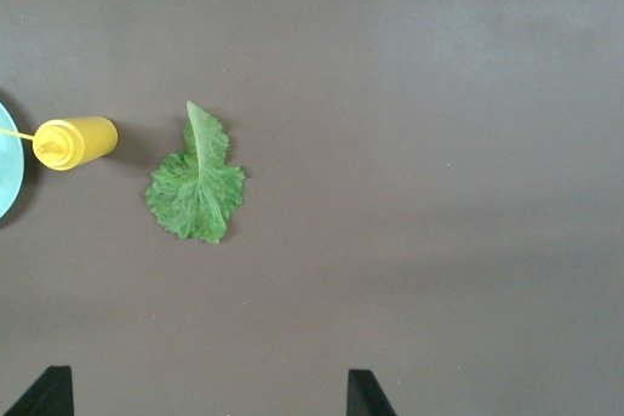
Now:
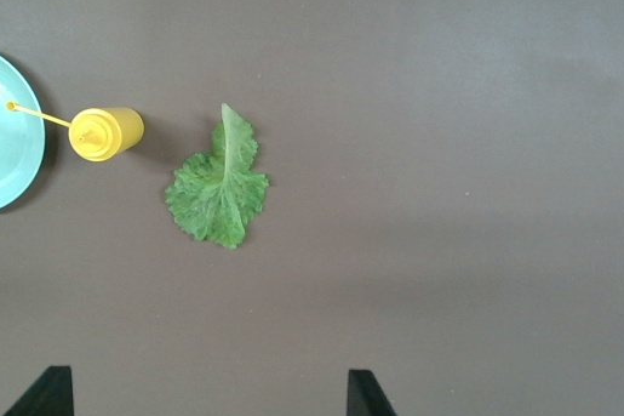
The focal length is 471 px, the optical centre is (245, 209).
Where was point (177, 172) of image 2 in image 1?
[154, 174]
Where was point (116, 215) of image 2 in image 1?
[102, 221]
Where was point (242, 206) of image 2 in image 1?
[222, 201]
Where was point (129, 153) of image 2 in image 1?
[105, 160]
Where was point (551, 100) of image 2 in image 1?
[525, 59]
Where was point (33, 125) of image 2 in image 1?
[12, 143]
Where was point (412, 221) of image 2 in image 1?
[395, 198]
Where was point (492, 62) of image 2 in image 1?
[458, 28]
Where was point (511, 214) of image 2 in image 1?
[498, 180]
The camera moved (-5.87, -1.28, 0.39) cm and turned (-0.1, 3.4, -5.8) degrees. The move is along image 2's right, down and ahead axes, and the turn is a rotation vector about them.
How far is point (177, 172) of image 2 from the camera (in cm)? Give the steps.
In image 1: (154, 174)
Lens distortion: small
With the camera's turn undone = (154, 174) rotated by (0.1, -3.4, 5.8) degrees = (129, 162)
Shift in x = 129 - 177 = -48 px
Pixels from centre = 129 - 245 = -116 px
Depth = (focal length * move right - pixels from centre * move ahead) / shift = (471 * (-5.87) - (-116) * 0.39) / (-48) = (-2764.77 - (-45.24)) / (-48) = -2719.53 / (-48) = 56.7 cm
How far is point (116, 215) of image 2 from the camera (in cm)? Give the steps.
In image 1: (102, 221)
Lens distortion: small
With the camera's turn undone = (102, 221) rotated by (0.1, -3.4, 5.8) degrees = (70, 204)
Shift in x = 70 - 116 = -46 px
Pixels from centre = 70 - 245 = -175 px
Depth = (focal length * move right - pixels from centre * move ahead) / shift = (471 * (-5.87) - (-175) * 0.39) / (-46) = (-2764.77 - (-68.25)) / (-46) = -2696.52 / (-46) = 58.6 cm
